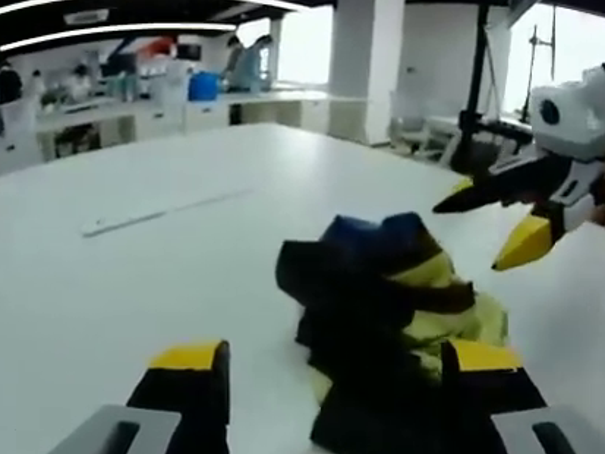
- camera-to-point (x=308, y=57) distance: 5148 mm.
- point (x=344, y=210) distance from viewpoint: 456 mm.
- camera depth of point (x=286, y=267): 216 mm.
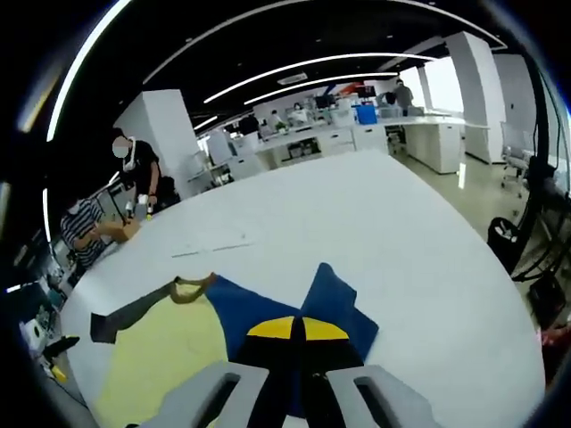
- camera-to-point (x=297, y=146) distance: 4527 mm.
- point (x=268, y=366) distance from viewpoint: 61 mm.
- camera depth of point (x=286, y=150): 4508 mm.
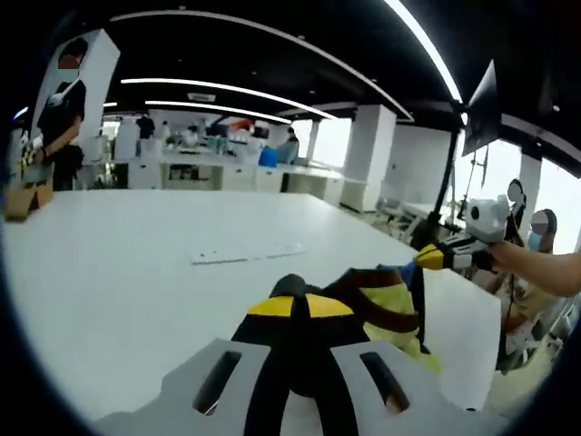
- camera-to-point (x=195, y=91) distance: 4479 mm.
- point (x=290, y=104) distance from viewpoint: 5378 mm.
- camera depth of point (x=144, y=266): 285 mm.
